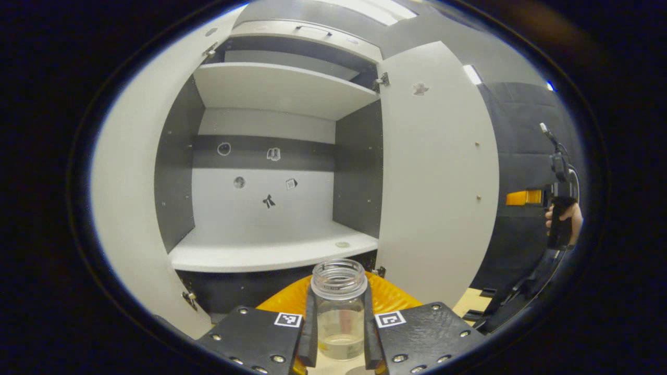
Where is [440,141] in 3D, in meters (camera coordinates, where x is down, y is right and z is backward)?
(-0.110, 0.210, -0.267)

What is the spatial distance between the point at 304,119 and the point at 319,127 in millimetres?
68

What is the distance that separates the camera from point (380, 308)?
75 mm

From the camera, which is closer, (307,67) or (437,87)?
(437,87)

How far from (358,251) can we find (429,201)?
20.7 cm

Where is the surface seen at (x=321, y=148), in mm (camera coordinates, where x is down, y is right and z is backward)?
(-174, -44, -590)

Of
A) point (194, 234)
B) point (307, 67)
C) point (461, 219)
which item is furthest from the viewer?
point (307, 67)

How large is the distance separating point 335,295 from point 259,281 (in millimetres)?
517

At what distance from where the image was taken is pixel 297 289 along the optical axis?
104 millimetres

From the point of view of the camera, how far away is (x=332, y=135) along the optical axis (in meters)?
0.608

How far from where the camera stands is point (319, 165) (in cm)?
59.2

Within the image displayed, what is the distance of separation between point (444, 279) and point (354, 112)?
609 mm

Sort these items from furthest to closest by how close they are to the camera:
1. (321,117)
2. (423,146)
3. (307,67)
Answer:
1. (321,117)
2. (307,67)
3. (423,146)

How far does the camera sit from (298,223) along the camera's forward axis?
569 millimetres

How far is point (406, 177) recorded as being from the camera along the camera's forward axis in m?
0.345

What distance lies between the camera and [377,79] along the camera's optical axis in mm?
382

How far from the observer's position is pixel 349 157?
21.33 inches

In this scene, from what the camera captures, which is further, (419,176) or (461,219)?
(419,176)

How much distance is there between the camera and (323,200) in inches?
24.12

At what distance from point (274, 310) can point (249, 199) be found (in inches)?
18.68

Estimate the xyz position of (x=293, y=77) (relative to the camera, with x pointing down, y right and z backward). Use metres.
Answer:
(-0.320, -0.099, -0.316)

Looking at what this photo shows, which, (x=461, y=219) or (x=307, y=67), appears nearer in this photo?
(x=461, y=219)

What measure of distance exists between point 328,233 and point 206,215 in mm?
401
